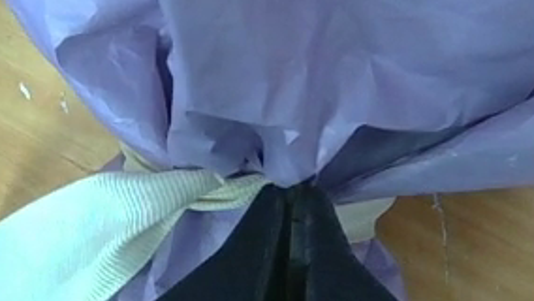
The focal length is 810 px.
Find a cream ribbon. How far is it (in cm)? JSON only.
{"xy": [62, 254], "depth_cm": 15.8}
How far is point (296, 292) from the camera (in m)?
0.095
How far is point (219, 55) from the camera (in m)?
0.138
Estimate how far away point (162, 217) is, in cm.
15.1
